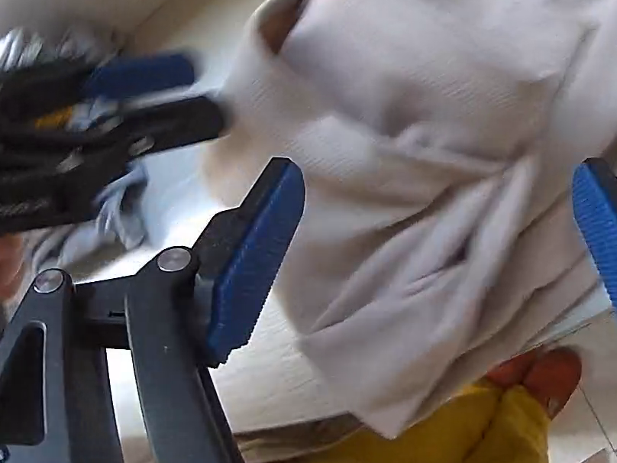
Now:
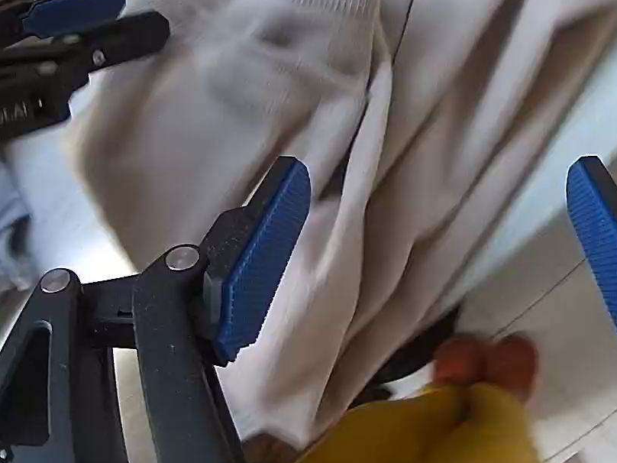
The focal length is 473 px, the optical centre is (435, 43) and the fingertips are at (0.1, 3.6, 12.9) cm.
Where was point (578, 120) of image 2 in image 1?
out of view
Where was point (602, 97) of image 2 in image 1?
out of view
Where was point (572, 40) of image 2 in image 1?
out of view
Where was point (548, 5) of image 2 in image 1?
out of view
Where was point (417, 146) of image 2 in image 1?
[545, 219]
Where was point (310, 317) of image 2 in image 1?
[430, 349]
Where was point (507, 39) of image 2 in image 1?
out of view
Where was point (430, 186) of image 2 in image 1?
[551, 250]
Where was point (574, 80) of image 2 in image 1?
out of view
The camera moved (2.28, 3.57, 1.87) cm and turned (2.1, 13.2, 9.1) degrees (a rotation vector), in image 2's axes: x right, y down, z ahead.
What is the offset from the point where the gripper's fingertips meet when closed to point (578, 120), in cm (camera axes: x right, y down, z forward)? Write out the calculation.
Same point in image 1: out of view, so can't triangulate
Depth by eye ≈ 18.1 cm
Right of the camera ≈ 5.7 cm
Down from the camera ≈ 3.1 cm
Offset = (right, down, depth) - fingertips = (5.7, 3.1, 18.1) - (0.1, 3.6, 12.9) = (5.6, -0.5, 5.2) cm
Is that point where the fingertips would close? no
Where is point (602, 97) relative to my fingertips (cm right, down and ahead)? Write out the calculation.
Same point in image 1: out of view, so can't triangulate
Depth by eye ≈ 18.1 cm
Right of the camera ≈ 6.7 cm
Down from the camera ≈ 2.2 cm
Offset = (right, down, depth) - fingertips = (6.7, 2.2, 18.1) - (0.1, 3.6, 12.9) = (6.6, -1.4, 5.2) cm
Is that point where the fingertips would close? no
